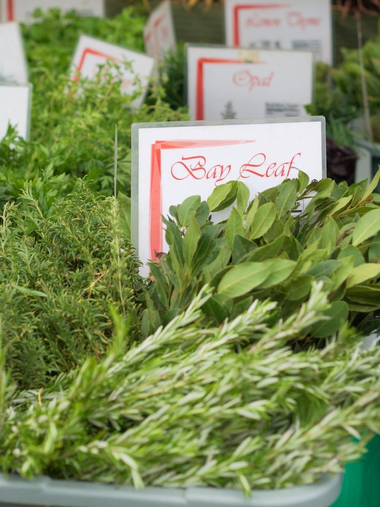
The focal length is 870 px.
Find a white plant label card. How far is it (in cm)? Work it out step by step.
Position in the image: (213, 165)
Opposite edges: (131, 192), (324, 128)
Span in the image = √((324 − 131)² + (192 − 128)²) = 203 px
Physical span ≈ 15.8 cm
Depth = focal length × physical span ÷ span in the image = 870 × 15.8 ÷ 203 = 67.7 cm
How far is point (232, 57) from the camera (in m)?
0.983
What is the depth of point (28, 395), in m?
0.573
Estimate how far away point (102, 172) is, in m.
0.768
